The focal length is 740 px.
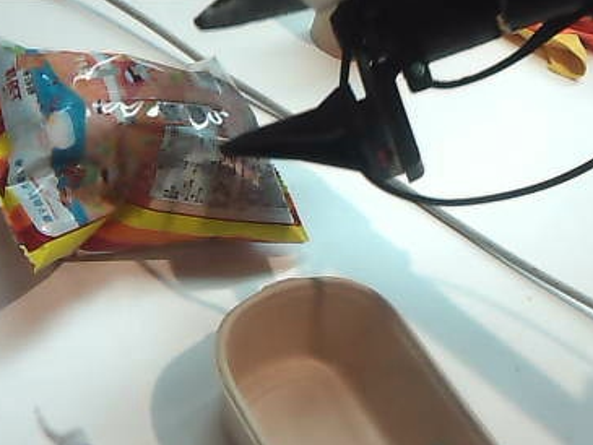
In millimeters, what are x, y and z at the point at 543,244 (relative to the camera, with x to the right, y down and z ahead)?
(193, 17, 570)

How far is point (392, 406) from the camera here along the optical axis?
0.385 meters

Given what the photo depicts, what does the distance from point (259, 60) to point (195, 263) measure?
0.231 m

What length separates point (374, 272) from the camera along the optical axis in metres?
0.475

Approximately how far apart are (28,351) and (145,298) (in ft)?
0.214

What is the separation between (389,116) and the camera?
34.2 cm

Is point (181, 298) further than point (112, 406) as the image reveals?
Yes

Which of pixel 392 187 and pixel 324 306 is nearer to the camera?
pixel 324 306

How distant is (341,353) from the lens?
0.399 m

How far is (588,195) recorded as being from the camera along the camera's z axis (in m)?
0.651

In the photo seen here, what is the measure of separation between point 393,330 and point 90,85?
7.70 inches

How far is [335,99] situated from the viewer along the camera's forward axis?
0.344m

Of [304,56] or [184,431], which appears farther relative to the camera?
[304,56]

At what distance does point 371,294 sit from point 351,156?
0.244ft

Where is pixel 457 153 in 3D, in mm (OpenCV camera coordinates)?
(136, -58, 614)

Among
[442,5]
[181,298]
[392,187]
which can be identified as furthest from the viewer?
[392,187]

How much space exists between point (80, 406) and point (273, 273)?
13.9cm

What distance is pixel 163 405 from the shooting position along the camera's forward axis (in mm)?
357

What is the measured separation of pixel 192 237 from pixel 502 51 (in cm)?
52.5

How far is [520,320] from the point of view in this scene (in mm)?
499

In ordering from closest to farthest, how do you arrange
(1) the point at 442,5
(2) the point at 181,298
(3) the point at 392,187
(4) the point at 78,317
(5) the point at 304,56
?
1. (1) the point at 442,5
2. (4) the point at 78,317
3. (2) the point at 181,298
4. (3) the point at 392,187
5. (5) the point at 304,56

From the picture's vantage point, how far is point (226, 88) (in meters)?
0.418

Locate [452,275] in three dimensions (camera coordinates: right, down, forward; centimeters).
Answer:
(10.7, 3.6, 50.4)
